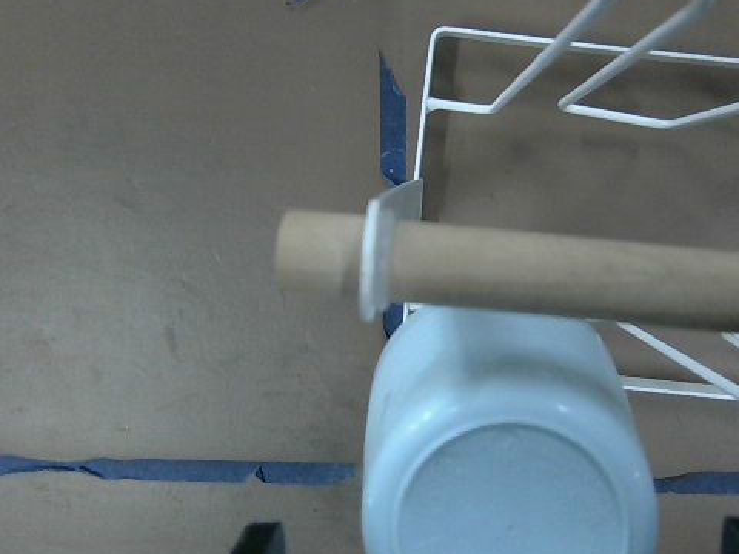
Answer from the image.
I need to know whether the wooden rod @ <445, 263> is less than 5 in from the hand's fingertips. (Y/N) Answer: Y
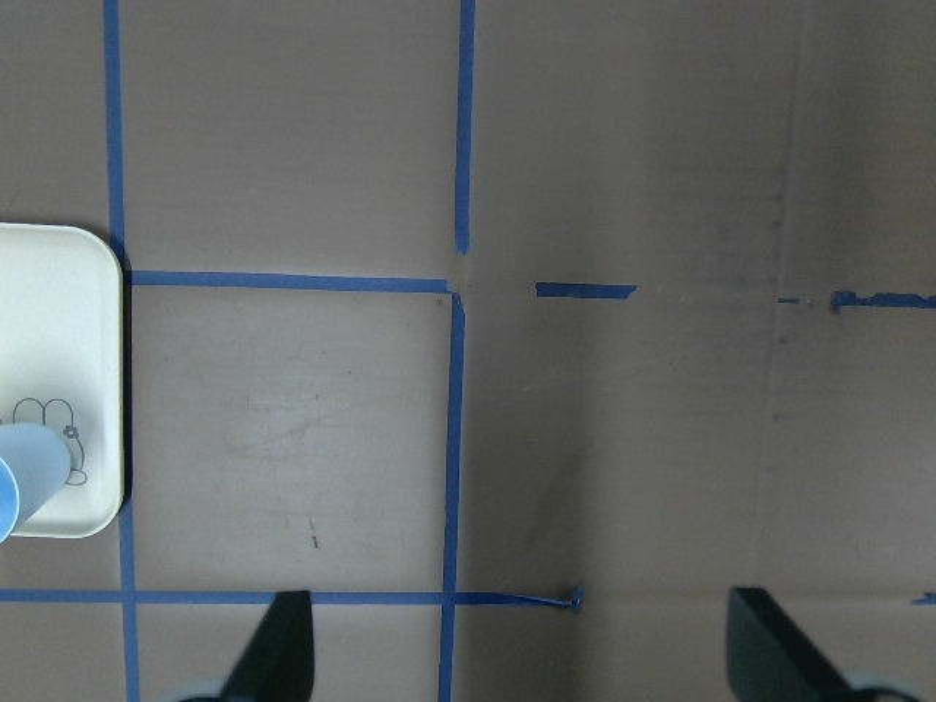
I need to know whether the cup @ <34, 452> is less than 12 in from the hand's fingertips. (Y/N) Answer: N
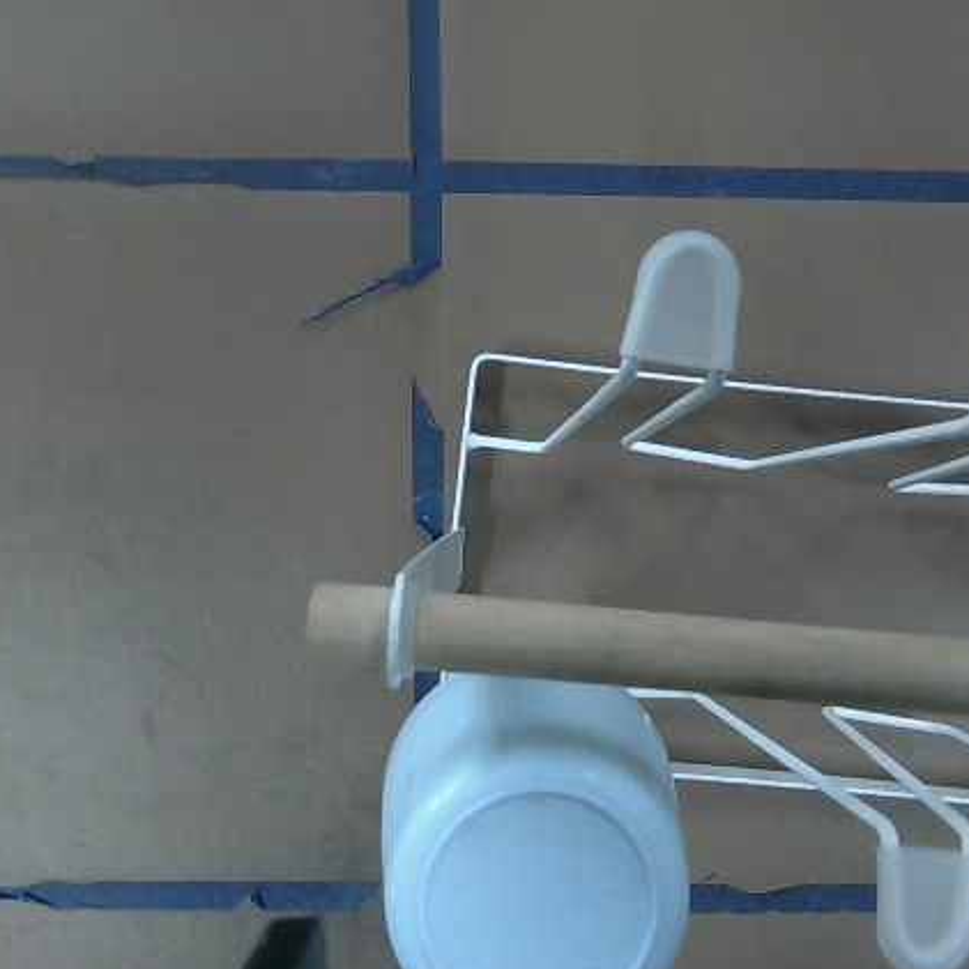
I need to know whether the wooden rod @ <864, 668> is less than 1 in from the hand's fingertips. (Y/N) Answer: N
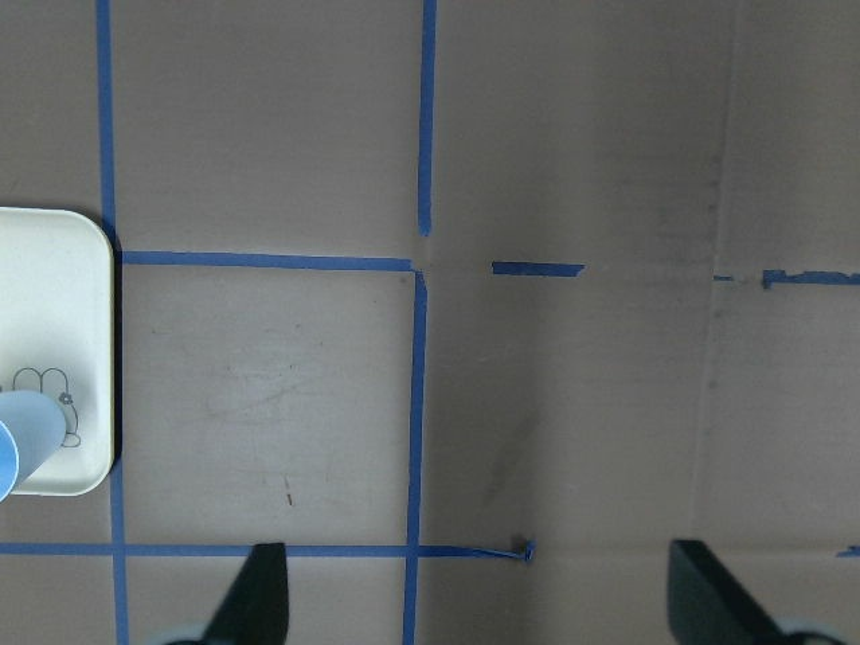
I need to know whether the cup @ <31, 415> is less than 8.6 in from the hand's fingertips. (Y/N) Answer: N
